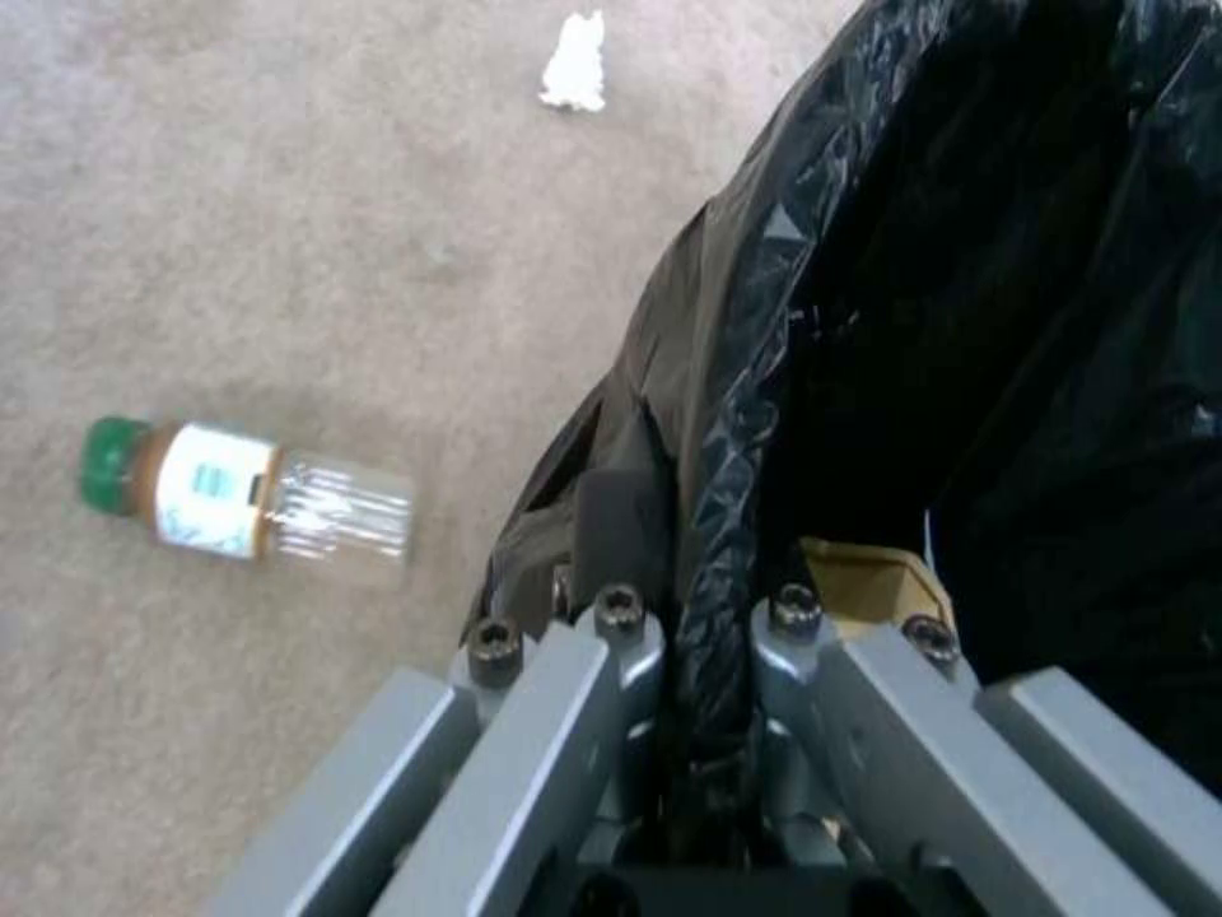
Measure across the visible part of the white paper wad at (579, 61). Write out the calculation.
True span ≈ 4.9 cm
Edge pixels: (547, 61), (602, 61)
Apparent span = 602 - 547 = 55 px
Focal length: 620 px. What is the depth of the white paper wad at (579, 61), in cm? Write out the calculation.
Distance from the camera = focal length * true span / apparent span = 620 * 4.9 / 55 = 55.2 cm
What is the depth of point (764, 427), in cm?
9.7
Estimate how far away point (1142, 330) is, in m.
0.17
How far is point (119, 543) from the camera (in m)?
0.34
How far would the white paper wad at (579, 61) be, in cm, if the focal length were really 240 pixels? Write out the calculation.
Distance from the camera = focal length * true span / apparent span = 240 * 4.9 / 55 = 21.4 cm
